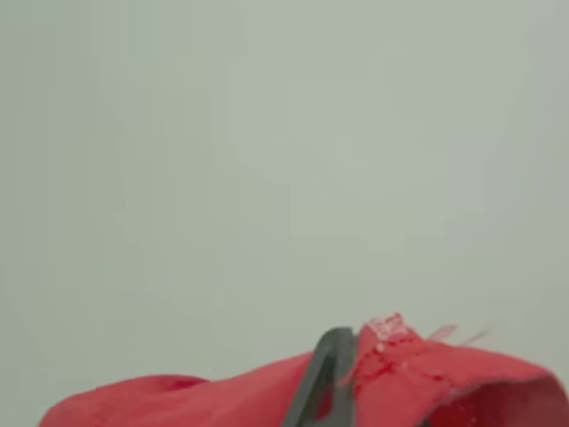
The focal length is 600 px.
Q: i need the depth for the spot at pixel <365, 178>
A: ~58.1 cm
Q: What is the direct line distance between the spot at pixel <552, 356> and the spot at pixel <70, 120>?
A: ~49.8 cm
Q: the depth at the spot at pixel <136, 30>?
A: ~59.1 cm
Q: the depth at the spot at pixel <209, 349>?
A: ~53.5 cm
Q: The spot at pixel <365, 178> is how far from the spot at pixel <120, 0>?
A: ~27.3 cm
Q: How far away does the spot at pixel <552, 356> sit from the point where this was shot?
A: ~54.8 cm
